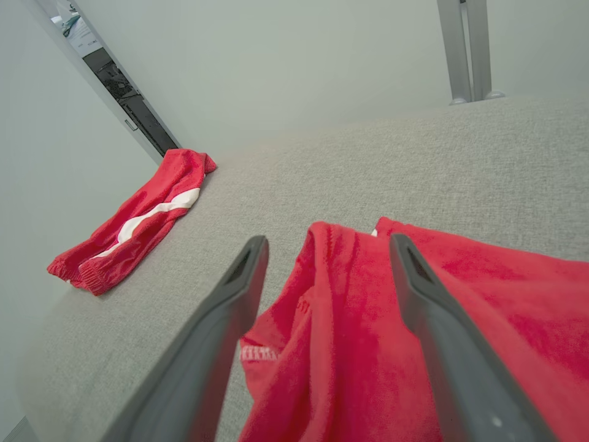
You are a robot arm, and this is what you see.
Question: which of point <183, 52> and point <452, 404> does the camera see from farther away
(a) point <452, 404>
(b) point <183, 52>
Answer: b

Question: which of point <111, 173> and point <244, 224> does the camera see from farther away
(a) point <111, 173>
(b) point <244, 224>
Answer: a

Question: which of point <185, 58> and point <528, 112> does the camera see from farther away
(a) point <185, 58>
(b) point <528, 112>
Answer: a

